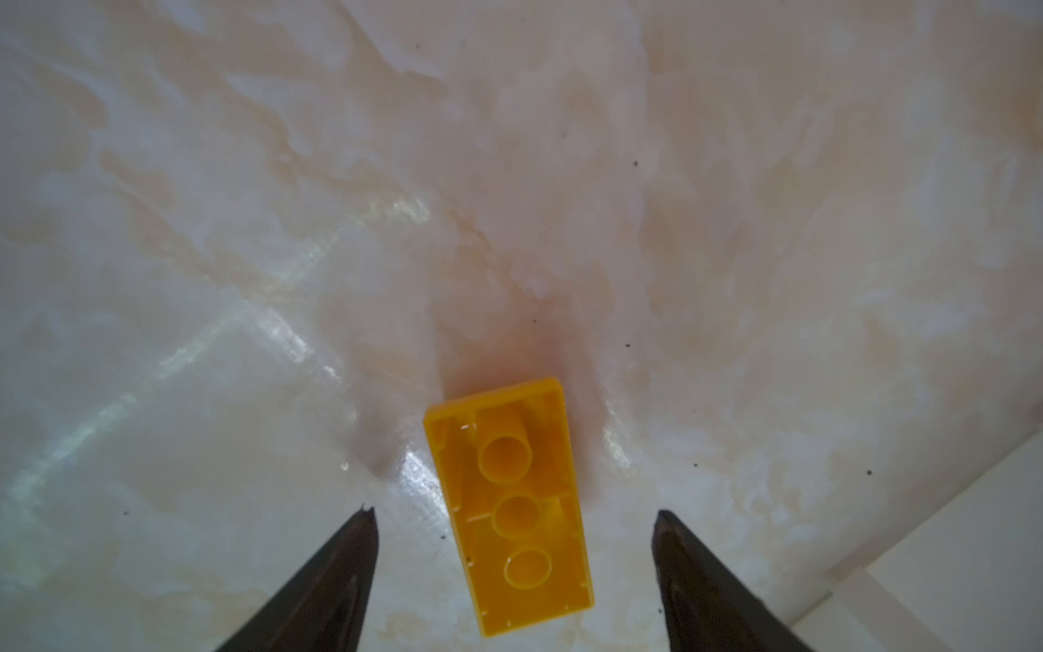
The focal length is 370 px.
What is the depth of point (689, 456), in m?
0.12
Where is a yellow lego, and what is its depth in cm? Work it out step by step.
Pixel: (497, 436)
Edge pixels: (452, 523), (576, 490)
Span in the image = sqrt((576 - 452)^2 + (523 - 490)^2) = 128 px
Physical span: about 3.2 cm
Distance = focal length * physical span / span in the image = 370 * 3.2 / 128 = 9.2 cm
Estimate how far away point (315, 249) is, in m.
0.09
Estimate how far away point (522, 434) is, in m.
0.09
